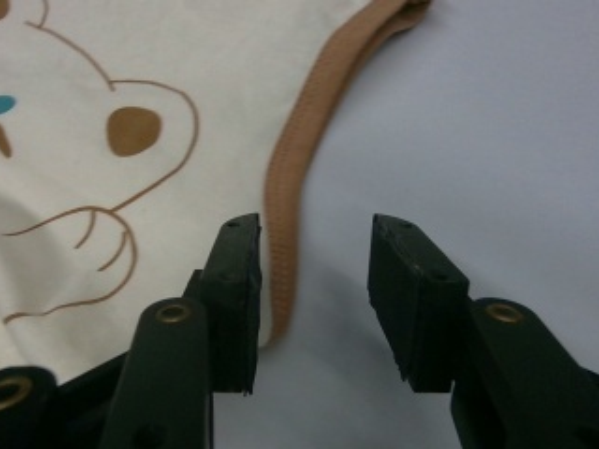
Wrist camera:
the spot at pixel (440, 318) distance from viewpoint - 7 centimeters
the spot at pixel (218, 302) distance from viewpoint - 7 centimeters
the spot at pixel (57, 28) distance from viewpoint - 17 centimeters
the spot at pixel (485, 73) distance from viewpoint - 17 centimeters
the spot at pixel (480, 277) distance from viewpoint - 14 centimeters
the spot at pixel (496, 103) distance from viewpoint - 16 centimeters
